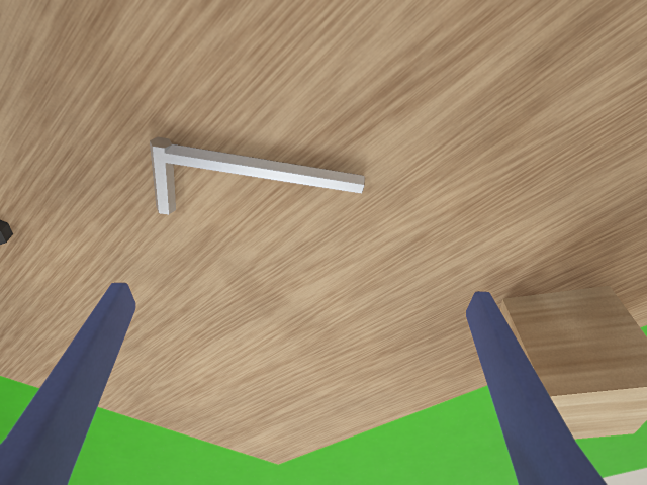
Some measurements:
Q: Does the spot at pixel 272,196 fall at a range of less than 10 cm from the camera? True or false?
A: false
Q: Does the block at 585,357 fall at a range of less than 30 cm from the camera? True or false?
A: true
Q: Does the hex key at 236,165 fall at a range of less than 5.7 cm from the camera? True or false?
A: false
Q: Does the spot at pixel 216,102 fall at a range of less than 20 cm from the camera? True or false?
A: true
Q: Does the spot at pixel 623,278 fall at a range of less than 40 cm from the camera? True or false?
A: true
